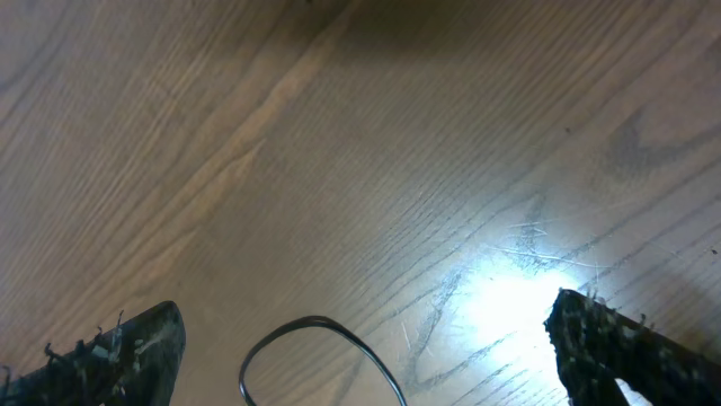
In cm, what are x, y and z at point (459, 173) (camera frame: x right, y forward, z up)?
(7.3, 26.2, 2.0)

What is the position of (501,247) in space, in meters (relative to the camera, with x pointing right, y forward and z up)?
(0.105, 0.265, -0.033)

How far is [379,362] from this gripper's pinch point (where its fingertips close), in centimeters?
23.3

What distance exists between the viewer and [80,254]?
354 millimetres

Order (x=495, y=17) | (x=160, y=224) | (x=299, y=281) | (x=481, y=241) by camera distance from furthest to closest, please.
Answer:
(x=160, y=224) > (x=299, y=281) > (x=481, y=241) > (x=495, y=17)

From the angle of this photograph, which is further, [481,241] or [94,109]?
[94,109]

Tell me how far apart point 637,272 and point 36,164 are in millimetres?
515

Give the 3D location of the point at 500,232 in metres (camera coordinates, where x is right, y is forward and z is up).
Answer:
(0.104, 0.264, -0.023)

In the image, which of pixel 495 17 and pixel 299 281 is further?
pixel 299 281

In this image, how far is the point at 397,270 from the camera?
286mm

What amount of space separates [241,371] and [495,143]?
29.5 cm

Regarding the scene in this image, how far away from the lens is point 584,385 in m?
0.082

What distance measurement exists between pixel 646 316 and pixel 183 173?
1.216ft

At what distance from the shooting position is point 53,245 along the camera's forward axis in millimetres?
360

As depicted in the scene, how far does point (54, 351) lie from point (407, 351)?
1.235 ft

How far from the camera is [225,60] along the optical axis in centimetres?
28.5

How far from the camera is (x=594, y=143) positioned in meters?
0.240

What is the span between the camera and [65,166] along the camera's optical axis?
339mm

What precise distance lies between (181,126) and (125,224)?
112 millimetres

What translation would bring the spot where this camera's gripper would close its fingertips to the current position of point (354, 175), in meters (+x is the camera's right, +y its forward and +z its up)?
(-0.002, 0.185, 0.055)

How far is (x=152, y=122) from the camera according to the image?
31.0 cm

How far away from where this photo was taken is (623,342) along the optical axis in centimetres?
6.9

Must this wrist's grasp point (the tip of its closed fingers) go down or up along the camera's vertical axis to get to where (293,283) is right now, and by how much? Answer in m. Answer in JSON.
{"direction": "down", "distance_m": 0.034}

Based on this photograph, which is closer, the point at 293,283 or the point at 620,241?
the point at 620,241

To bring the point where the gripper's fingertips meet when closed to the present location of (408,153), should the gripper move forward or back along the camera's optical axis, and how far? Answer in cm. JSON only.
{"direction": "forward", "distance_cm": 17.3}

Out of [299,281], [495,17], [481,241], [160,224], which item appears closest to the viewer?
[495,17]

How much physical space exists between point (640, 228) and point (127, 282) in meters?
0.427
